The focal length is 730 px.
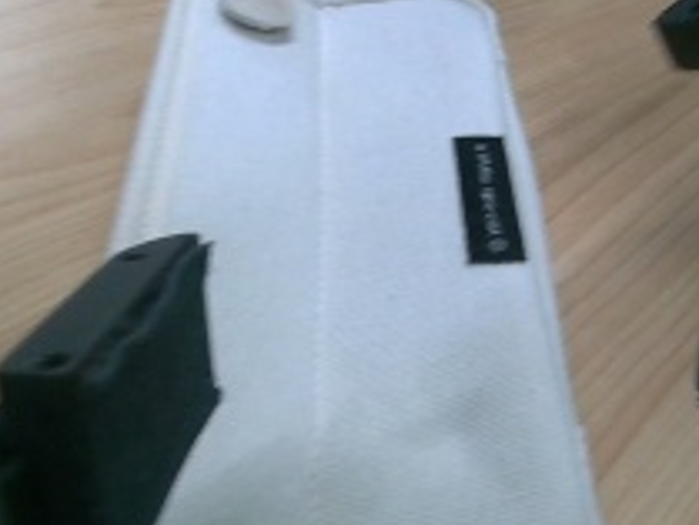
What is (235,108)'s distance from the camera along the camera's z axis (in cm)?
23.0

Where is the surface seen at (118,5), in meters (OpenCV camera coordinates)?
(-0.083, -0.094, 0.277)

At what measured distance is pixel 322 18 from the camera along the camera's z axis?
26.1 centimetres

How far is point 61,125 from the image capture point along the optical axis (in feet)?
0.77

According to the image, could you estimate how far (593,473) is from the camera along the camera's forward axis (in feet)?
0.60

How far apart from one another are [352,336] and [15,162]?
0.12 meters

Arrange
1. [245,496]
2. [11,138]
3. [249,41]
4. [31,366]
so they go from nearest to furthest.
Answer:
[31,366] < [245,496] < [11,138] < [249,41]

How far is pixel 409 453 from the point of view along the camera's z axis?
16.9cm

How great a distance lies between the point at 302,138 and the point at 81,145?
0.07 m

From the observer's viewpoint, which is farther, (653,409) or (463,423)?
(653,409)

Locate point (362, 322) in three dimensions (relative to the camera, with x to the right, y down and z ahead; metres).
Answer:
(0.004, 0.016, 0.190)

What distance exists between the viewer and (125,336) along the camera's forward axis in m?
0.08

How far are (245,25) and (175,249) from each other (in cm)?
17.0

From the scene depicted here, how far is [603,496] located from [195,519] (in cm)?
10.2

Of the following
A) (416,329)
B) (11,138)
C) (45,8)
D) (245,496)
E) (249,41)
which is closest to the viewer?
(245,496)

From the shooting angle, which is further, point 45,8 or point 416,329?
point 45,8

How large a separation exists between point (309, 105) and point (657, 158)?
5.26 inches

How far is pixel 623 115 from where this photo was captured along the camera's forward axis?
0.28 m

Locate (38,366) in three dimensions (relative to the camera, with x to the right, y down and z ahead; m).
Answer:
(-0.031, 0.010, 0.074)

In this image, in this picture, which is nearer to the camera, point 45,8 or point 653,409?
point 653,409

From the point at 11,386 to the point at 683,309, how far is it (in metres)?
0.21

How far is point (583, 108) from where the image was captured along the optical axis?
11.04 inches

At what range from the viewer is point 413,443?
6.71 inches
